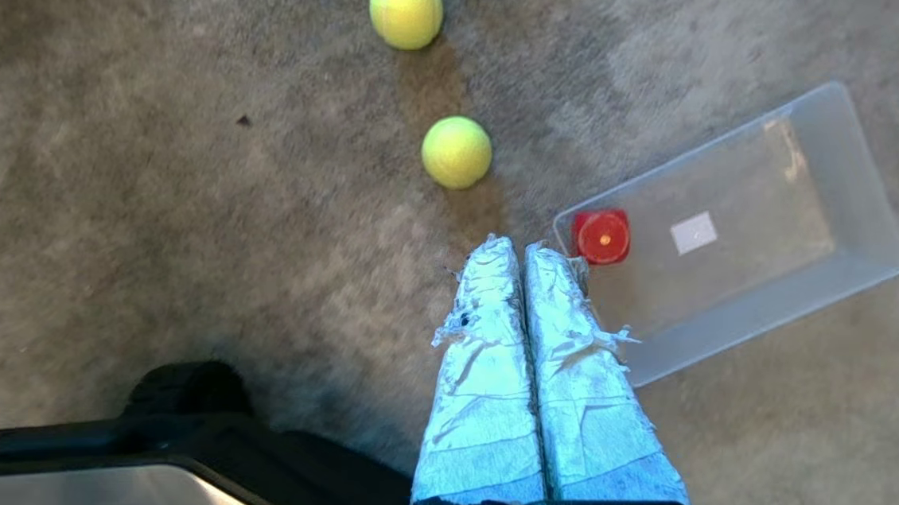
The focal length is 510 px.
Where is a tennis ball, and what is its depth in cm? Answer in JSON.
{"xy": [457, 144], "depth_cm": 46.3}
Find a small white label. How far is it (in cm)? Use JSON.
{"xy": [694, 233], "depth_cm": 52.2}
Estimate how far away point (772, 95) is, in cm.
49.4
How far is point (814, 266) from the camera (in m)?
0.519
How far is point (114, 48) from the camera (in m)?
0.520
